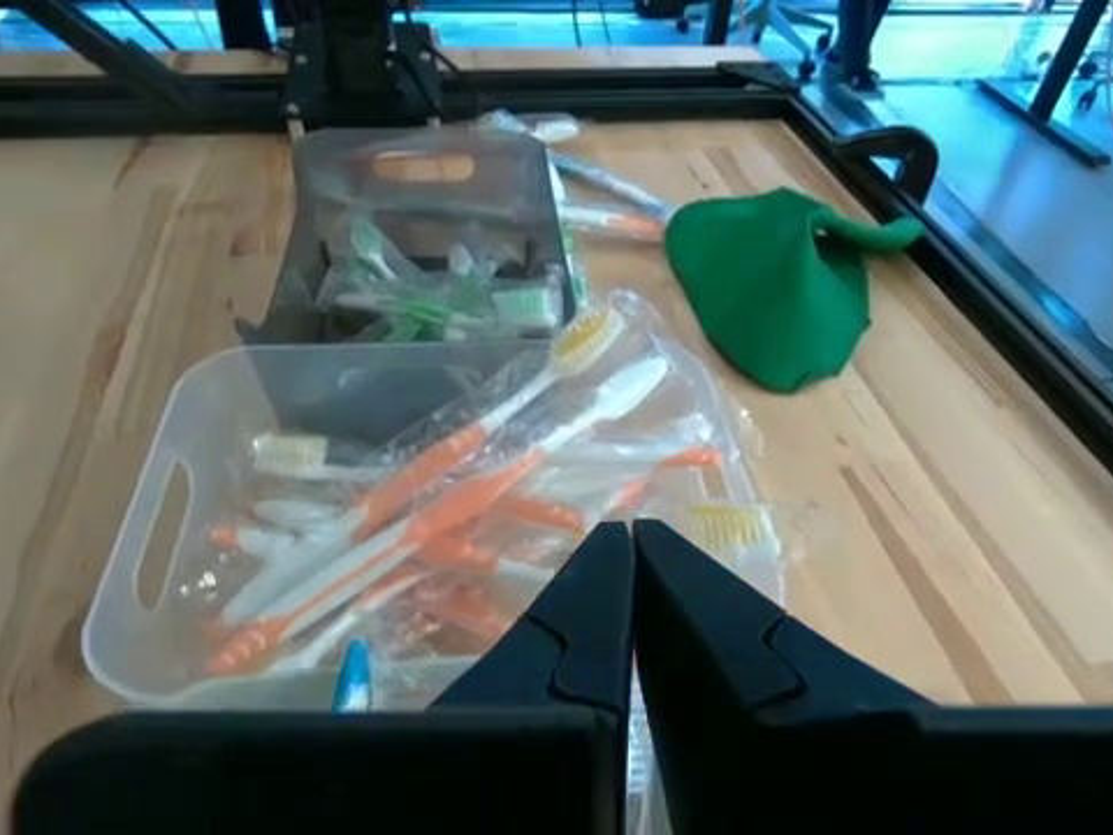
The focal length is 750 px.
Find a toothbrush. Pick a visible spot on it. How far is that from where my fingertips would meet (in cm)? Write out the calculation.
Where the fingertips would meet: pixel (641, 543), depth ≈ 10.9 cm
Toothbrush: pixel (617, 395), depth ≈ 26.5 cm
Forward = object depth - fingertip depth = 26.5 - 10.9 = 15.6 cm
Right of the fingertips ≈ 0.7 cm
Down from the fingertips ≈ -2.6 cm
Total distance = sqrt(forward^2 + right^2 + down^2) = sqrt(15.6^2 + 0.7^2 + (-2.6)^2) = 15.8 cm
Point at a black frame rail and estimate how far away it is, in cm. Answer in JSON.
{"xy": [107, 105], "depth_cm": 56.6}
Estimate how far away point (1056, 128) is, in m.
2.96
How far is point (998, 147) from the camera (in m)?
2.87
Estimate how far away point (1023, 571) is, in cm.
33.0
